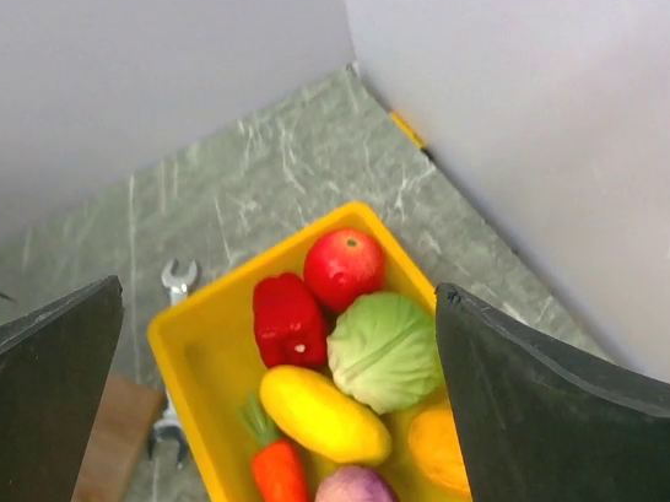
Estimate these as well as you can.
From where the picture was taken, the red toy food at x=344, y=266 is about 482 mm away.
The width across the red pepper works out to 63 mm.
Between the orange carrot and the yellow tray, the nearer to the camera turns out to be the orange carrot.
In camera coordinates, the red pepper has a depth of 474 mm.
